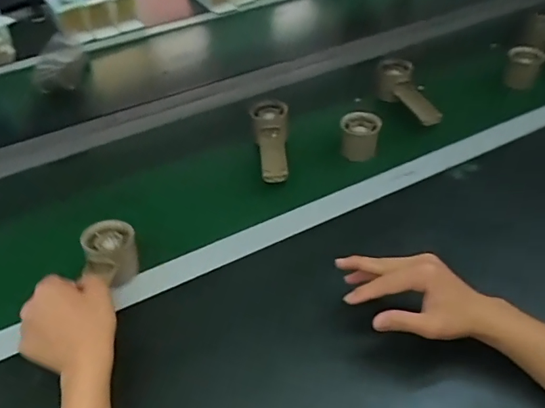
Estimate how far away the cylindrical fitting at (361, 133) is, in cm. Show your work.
Opposite edges: (360, 111), (360, 161)
True size ≈ 7.4 cm
Apparent size = 161 - 111 = 50 px
Focal length ≈ 470 px
Depth = focal length · true size / apparent size = 470 · 7.4 / 50 = 69.6 cm
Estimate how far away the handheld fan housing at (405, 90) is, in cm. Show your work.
Opposite edges: (386, 59), (426, 126)
True size ≈ 12.7 cm
Apparent size = √((426 - 386)² + (126 - 59)²) = 78 px
Depth = focal length · true size / apparent size = 470 · 12.7 / 78 = 76.5 cm
